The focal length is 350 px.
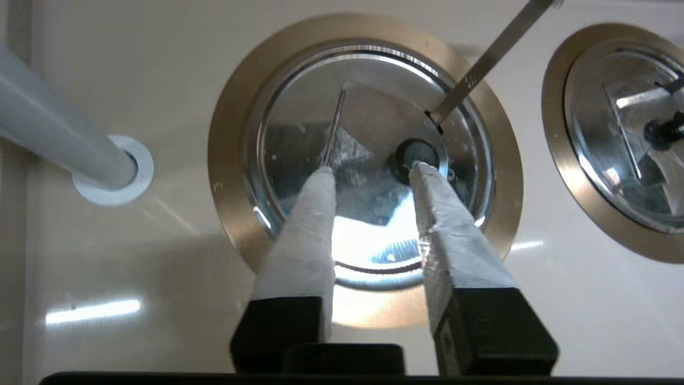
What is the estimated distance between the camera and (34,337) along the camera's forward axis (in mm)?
231

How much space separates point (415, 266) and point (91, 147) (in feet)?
0.859

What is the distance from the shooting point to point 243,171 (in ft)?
0.986

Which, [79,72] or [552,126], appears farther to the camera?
[552,126]

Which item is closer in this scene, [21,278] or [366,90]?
[21,278]

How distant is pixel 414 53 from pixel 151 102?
263 millimetres

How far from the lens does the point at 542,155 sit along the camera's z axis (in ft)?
1.252

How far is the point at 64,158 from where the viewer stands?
0.211 m

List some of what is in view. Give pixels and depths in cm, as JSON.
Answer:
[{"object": "stainless lid", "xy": [374, 154], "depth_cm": 33.6}]

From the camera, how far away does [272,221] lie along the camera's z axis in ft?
0.964

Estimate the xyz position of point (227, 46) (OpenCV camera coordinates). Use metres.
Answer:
(-0.111, -0.146, 0.334)

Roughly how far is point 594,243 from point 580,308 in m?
0.073

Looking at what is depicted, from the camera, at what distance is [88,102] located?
0.952ft

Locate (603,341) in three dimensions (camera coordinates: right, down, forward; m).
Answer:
(0.253, 0.140, 0.333)

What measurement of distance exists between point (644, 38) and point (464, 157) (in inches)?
13.20

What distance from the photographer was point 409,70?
0.368 m

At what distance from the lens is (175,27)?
329 millimetres

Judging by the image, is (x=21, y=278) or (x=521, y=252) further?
(x=521, y=252)
